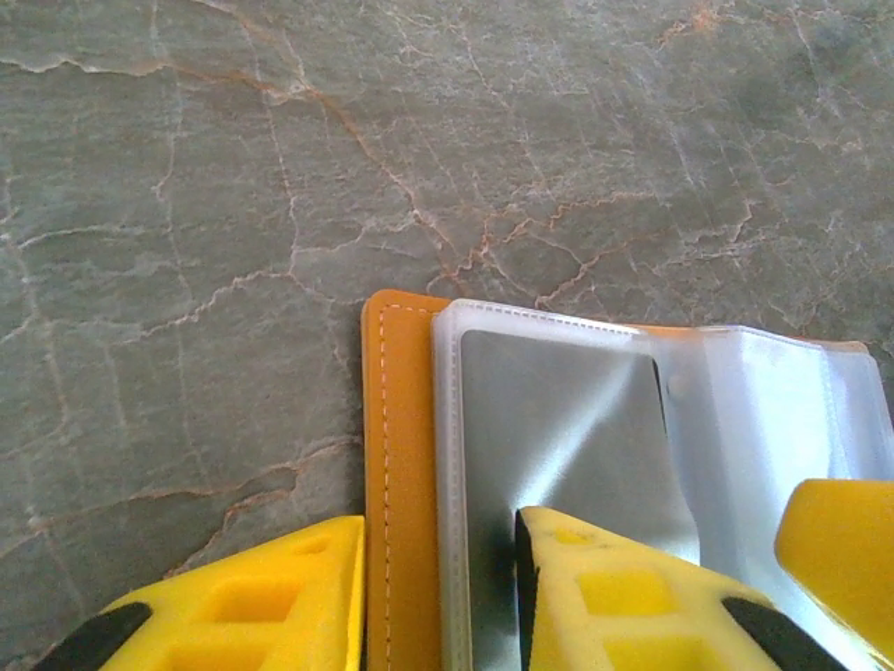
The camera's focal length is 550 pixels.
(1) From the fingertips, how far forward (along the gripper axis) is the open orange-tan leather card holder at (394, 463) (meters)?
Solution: 0.009 m.
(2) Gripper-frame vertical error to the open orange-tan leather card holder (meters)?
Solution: 0.009 m up.
